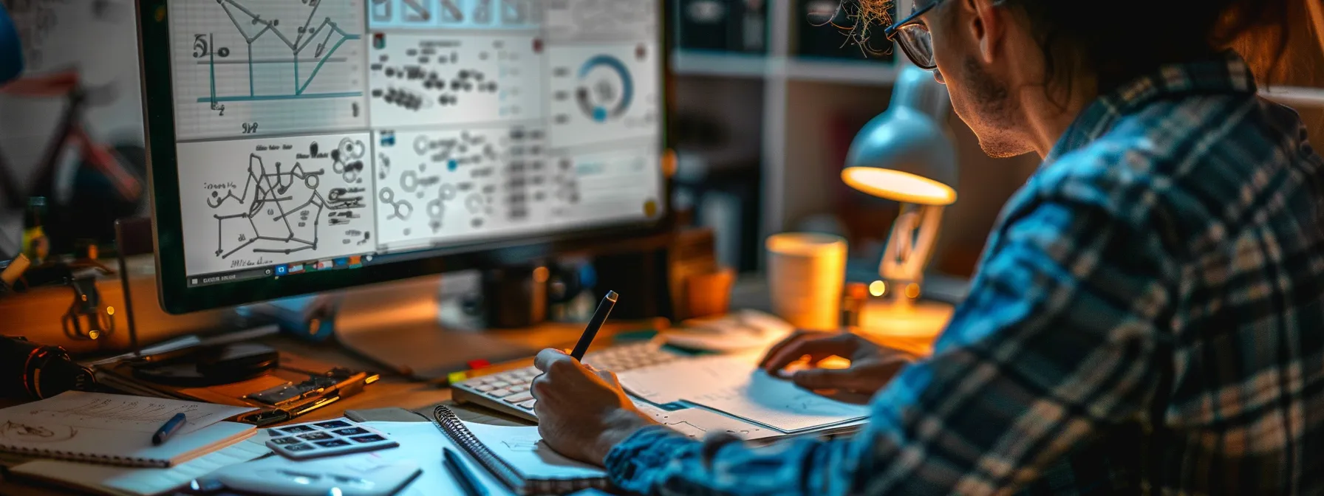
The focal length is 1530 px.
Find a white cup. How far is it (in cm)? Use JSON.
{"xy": [807, 278], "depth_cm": 181.7}
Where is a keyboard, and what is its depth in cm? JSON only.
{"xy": [523, 377], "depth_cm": 152.2}
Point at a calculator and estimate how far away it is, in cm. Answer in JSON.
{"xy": [326, 439], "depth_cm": 133.3}
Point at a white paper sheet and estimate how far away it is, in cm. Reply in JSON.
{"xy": [740, 393], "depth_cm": 151.0}
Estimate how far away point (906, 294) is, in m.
1.866
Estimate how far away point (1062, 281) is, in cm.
108.2
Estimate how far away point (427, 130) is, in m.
1.572
